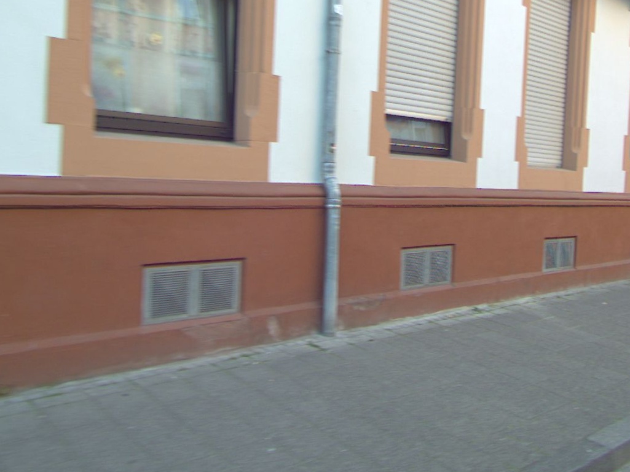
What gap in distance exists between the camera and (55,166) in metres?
3.66

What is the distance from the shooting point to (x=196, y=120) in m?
4.72

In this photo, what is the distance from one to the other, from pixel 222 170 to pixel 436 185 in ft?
8.27

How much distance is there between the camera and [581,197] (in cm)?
807

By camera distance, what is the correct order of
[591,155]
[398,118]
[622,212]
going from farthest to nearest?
[622,212] → [591,155] → [398,118]

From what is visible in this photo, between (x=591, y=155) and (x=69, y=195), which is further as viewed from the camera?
(x=591, y=155)

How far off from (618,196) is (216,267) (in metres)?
6.75

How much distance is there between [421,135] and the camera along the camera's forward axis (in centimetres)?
661

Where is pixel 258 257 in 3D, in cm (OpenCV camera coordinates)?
(-44, 16, 463)

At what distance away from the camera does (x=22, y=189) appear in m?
3.43

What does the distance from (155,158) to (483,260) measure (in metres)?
4.01

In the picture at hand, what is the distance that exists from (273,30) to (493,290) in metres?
3.83

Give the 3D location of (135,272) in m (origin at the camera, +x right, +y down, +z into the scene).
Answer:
(-1.18, 0.23, 3.96)

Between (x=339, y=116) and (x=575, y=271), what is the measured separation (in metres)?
4.58

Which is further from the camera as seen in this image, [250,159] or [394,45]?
[394,45]

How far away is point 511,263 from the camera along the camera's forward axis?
23.3ft

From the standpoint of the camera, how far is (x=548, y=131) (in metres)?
7.95

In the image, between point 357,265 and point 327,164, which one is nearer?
point 327,164

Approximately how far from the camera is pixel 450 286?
20.6ft

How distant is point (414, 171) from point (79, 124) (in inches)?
130

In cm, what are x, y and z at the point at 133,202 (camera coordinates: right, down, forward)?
(-118, -21, 386)

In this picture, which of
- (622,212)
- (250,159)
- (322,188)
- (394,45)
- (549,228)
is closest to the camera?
(250,159)

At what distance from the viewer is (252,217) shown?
4518 mm
